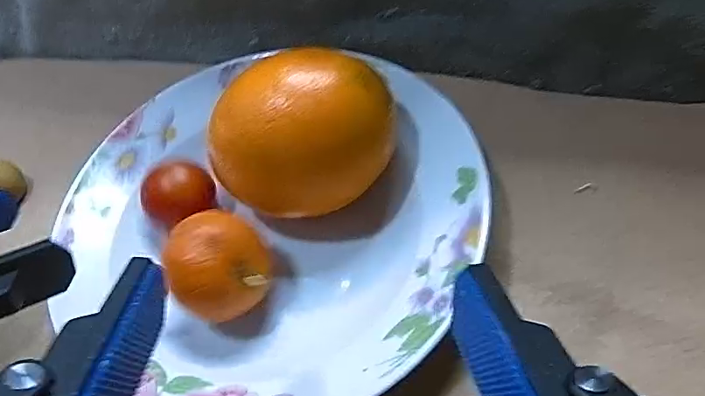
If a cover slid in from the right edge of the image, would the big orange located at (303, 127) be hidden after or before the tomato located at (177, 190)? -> before
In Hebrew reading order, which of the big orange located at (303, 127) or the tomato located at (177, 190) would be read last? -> the tomato
